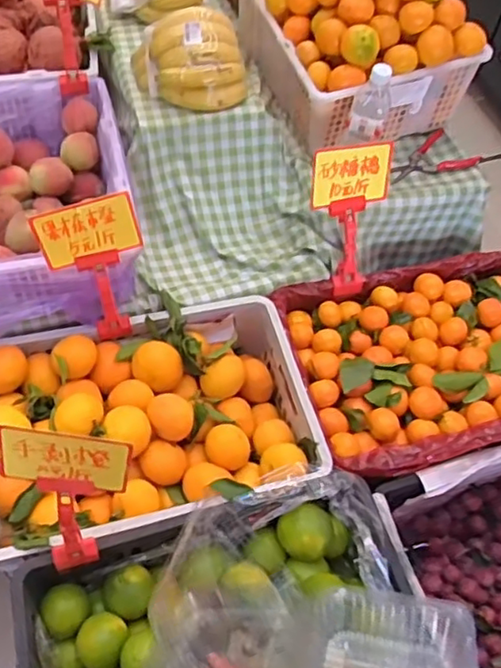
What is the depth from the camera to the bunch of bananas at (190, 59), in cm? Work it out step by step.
Edge pixels: (131, 68), (246, 68)
Actual size across the view ≈ 20.2 cm
Size in pixels = 246 − 131 = 115 px
Focal length ≈ 630 px
Distance = focal length × actual size ÷ size in pixels = 630 × 20.2 ÷ 115 = 110.7 cm
